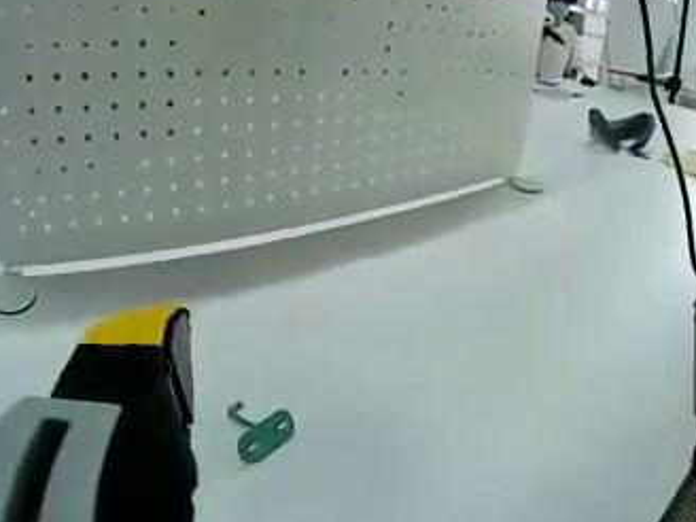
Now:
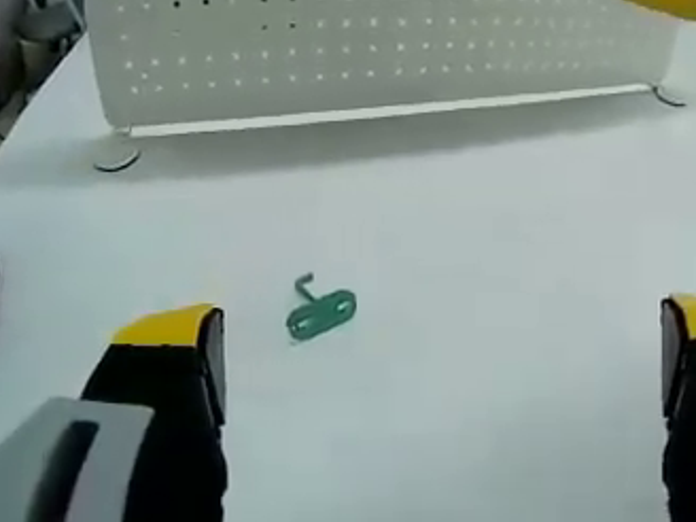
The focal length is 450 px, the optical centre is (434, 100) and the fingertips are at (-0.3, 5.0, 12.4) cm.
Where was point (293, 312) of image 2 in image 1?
[242, 437]
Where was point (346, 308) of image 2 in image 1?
[286, 428]
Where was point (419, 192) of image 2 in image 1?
[317, 311]
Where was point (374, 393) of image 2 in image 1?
[338, 499]
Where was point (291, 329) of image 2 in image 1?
[242, 455]
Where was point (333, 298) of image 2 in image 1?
[272, 419]
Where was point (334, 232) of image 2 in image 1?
[253, 357]
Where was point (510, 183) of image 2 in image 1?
[399, 290]
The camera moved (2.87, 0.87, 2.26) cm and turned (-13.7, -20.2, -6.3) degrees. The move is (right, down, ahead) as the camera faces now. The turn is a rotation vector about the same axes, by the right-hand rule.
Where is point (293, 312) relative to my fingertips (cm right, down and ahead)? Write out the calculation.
In image 1: (242, 437)
Lens distortion: too large to triangulate
Depth ≈ 21.7 cm
Right of the camera ≈ -7.7 cm
Down from the camera ≈ 11.6 cm
Offset = (right, down, depth) - fingertips = (-7.7, 11.6, 21.7) - (-0.3, 5.0, 12.4) = (-7.4, 6.6, 9.3) cm
Is that point where the fingertips would close? no
